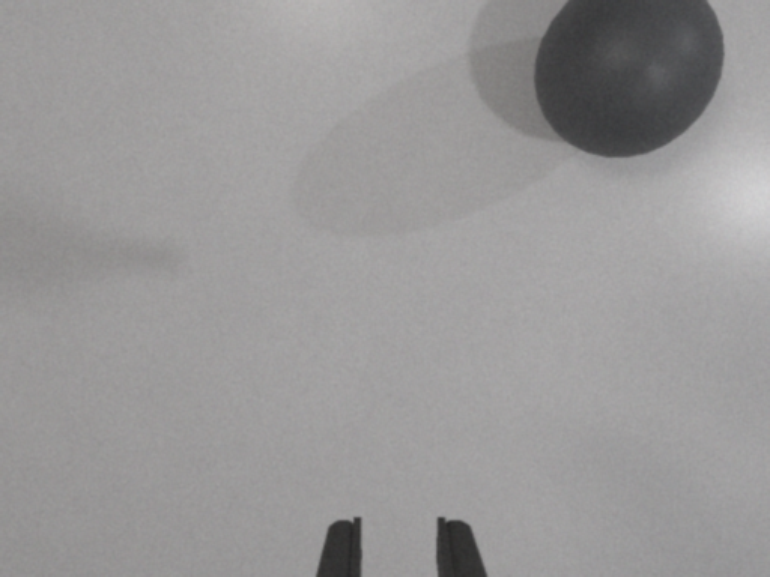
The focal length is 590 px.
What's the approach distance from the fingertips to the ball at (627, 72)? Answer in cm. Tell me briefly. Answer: Roughly 9.4cm ahead of the tips.
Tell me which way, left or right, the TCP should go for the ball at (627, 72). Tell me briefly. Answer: That's right.
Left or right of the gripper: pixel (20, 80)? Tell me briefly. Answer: Left, no doubt.
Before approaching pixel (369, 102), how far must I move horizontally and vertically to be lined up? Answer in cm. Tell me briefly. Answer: Just 0.8cm to the left and 6.9cm up.
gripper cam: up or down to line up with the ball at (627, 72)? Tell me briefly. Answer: Looks like up.
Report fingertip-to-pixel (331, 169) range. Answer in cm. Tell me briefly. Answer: My estimate: 17.2cm.
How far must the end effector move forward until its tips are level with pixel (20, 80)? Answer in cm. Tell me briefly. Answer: Approximately 18.8cm.
